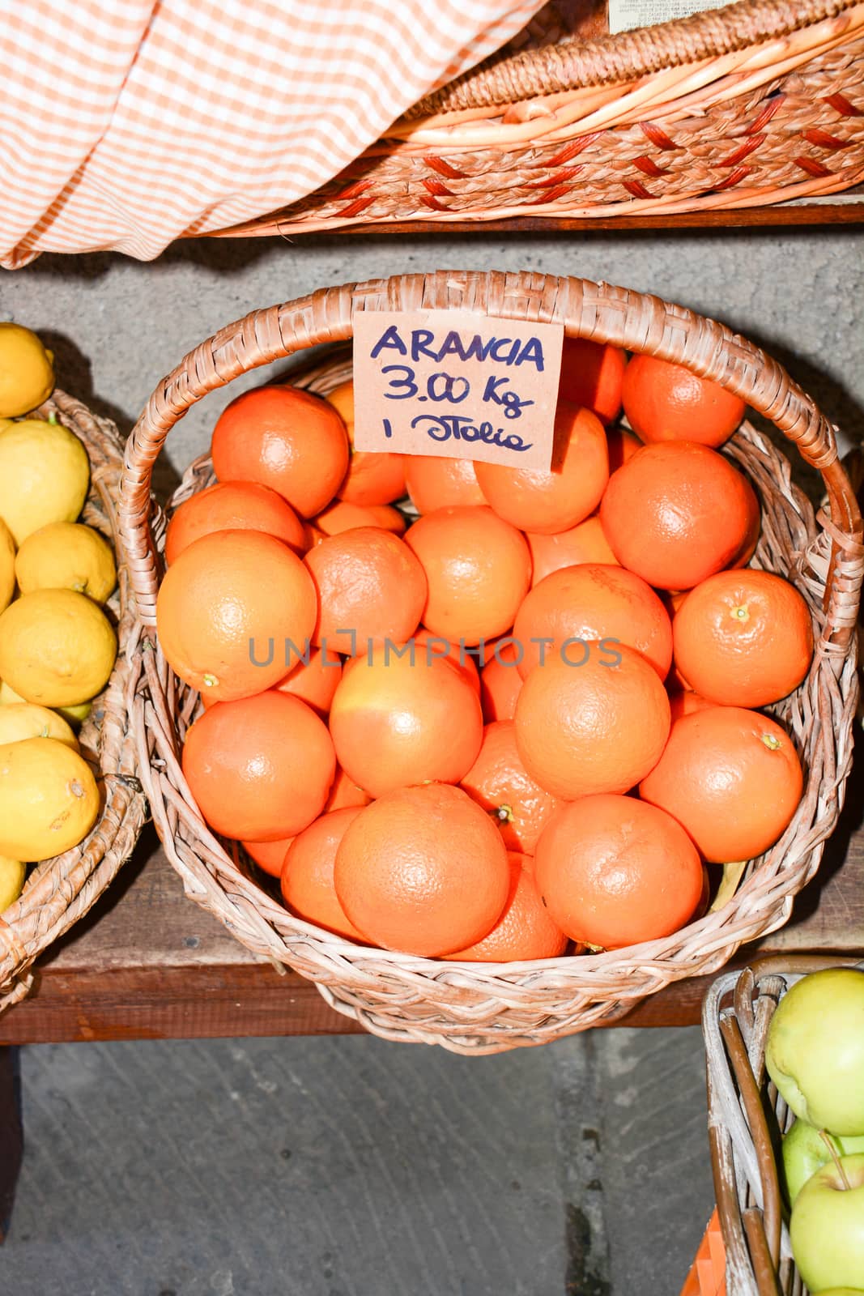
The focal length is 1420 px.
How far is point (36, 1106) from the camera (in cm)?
99.6
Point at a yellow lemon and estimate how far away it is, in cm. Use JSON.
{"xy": [66, 561], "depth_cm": 77.6}
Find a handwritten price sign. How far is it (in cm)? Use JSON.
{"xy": [455, 386], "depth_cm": 63.2}
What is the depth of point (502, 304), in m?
0.600
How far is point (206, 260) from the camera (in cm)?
86.0
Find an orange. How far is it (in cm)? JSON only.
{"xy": [423, 871], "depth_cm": 62.3}
